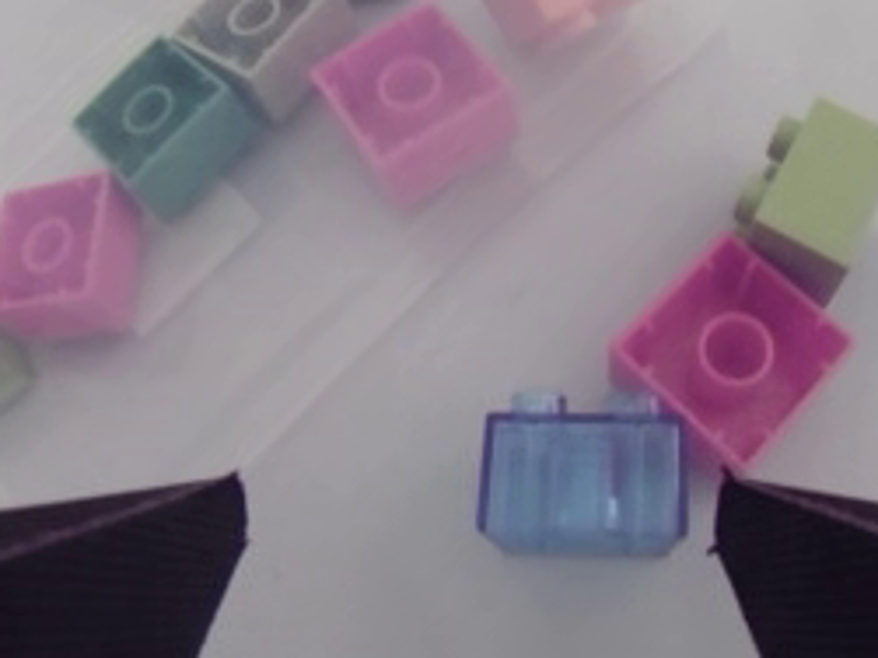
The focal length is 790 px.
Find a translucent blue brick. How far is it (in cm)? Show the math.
Location: (582, 481)
Endpoints: (480, 477), (687, 477)
Size in pixels = 687 - 480 = 207 px
Real size: about 3.1 cm
Depth = focal length * real size / size in pixels = 790 * 3.1 / 207 = 11.8 cm
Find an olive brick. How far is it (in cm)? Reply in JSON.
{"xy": [823, 180], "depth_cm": 12.9}
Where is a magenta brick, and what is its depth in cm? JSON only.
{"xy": [729, 351], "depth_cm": 13.3}
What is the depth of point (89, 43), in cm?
21.7
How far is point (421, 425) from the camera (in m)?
0.154
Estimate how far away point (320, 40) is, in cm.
17.4
